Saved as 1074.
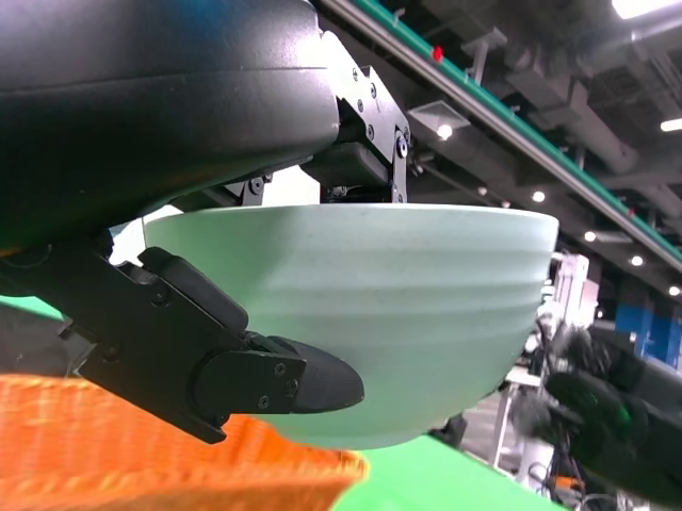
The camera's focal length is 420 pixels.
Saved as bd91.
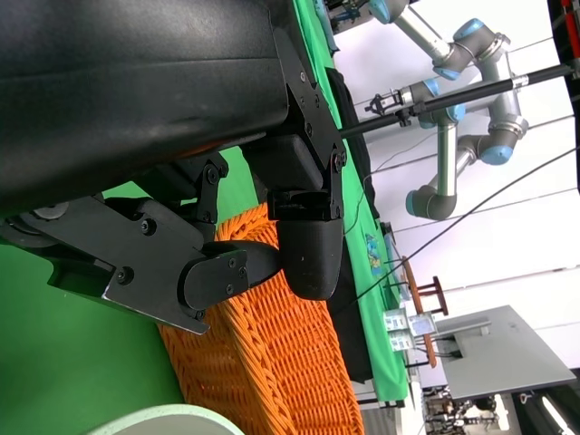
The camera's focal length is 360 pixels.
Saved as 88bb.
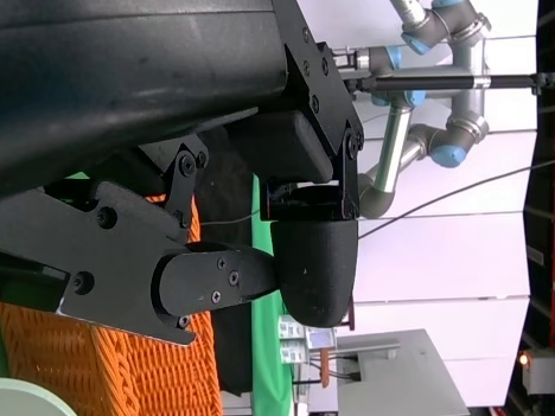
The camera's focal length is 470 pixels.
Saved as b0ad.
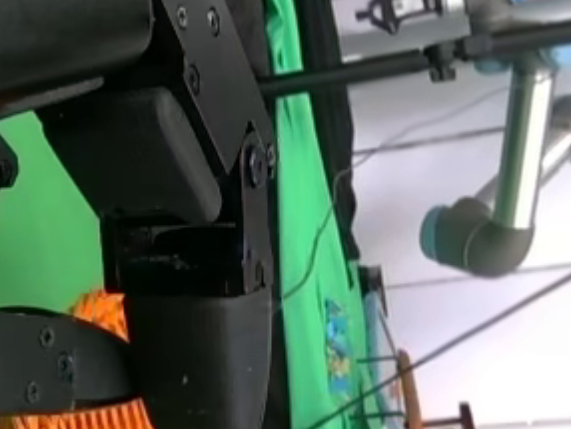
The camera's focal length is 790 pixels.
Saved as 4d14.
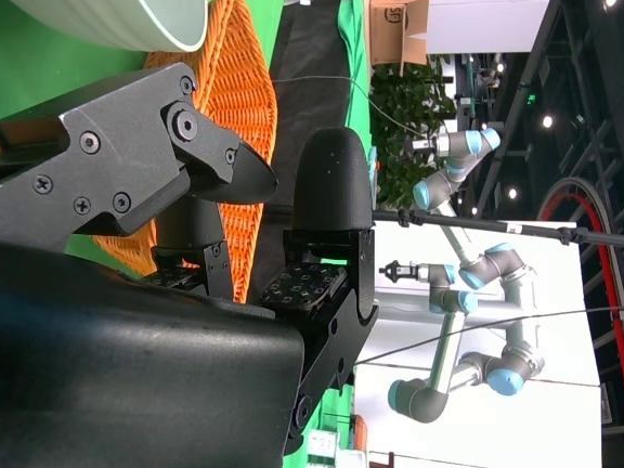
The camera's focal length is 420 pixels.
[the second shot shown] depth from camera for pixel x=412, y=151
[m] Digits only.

1.79

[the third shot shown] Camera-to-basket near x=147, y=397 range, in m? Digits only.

0.43

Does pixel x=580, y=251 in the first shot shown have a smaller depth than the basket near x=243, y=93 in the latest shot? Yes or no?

no

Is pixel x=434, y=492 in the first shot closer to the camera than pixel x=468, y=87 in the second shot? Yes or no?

yes

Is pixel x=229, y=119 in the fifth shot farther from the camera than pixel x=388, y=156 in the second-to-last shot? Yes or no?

no

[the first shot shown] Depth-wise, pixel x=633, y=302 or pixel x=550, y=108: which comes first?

pixel x=550, y=108

